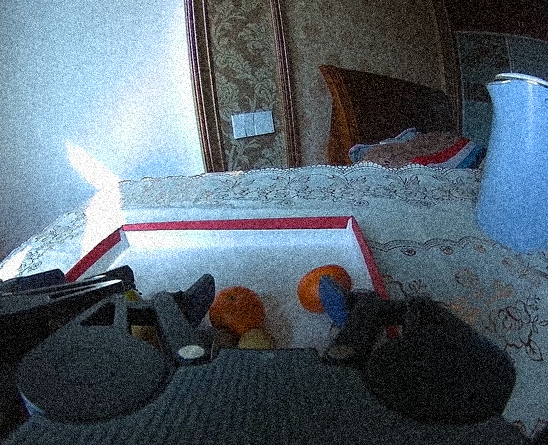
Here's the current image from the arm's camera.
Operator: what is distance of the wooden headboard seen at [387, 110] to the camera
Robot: about 1262 millimetres
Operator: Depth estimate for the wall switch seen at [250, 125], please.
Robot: about 919 millimetres
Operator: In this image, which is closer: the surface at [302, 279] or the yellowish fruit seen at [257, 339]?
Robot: the yellowish fruit seen at [257, 339]
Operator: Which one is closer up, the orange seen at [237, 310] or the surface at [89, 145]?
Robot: the orange seen at [237, 310]
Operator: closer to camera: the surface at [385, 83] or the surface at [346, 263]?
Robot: the surface at [346, 263]
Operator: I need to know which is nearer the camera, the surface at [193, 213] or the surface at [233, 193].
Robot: the surface at [193, 213]
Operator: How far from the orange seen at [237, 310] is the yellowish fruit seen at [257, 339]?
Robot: about 27 millimetres
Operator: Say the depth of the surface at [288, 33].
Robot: about 919 millimetres
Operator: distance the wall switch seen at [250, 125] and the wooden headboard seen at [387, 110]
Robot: about 875 millimetres
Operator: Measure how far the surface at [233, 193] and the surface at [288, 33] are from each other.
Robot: about 895 millimetres
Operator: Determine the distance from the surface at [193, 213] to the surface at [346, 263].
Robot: about 268 millimetres
